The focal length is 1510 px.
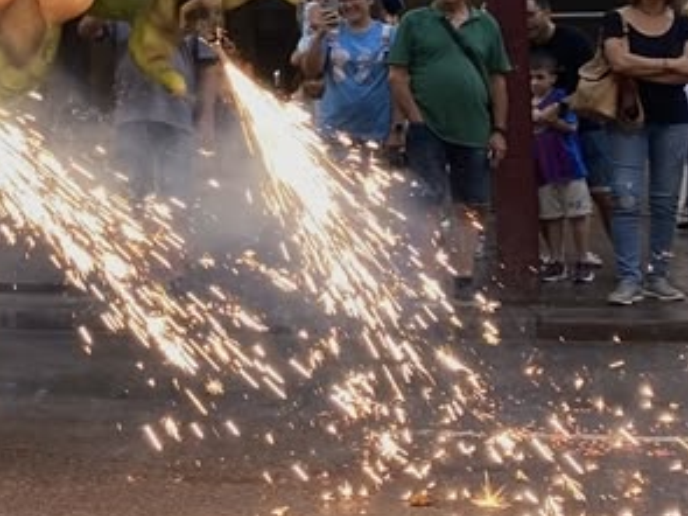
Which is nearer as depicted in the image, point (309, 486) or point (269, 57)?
point (309, 486)

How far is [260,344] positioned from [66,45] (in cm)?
433

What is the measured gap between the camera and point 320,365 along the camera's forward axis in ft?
20.6

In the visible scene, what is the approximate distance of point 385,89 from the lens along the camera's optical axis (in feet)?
27.5

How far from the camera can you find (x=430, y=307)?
823 cm

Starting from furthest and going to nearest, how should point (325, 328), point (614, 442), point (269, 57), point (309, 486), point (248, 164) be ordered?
1. point (269, 57)
2. point (248, 164)
3. point (325, 328)
4. point (614, 442)
5. point (309, 486)

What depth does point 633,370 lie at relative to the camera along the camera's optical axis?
650 cm

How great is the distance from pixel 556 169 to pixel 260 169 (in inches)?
70.7

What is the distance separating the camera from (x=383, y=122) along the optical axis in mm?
8391

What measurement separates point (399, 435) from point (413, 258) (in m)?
4.12

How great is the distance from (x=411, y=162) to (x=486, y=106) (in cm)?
49

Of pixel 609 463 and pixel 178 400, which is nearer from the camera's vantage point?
pixel 609 463

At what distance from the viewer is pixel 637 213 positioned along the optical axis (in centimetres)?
847

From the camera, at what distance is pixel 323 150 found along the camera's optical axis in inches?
335

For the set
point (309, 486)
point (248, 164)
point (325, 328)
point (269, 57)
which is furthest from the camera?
point (269, 57)

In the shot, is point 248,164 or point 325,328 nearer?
point 325,328

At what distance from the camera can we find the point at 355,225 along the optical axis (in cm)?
879

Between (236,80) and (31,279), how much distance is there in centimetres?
360

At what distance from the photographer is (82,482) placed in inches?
154

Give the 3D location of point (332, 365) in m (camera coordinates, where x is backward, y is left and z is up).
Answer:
(-6.28, 0.06, -0.43)

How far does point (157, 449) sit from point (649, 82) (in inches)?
187

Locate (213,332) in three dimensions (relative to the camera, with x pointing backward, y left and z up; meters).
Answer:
(-7.21, 0.62, -0.35)

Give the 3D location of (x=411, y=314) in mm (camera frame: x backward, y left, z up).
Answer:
(-8094, -330, -285)
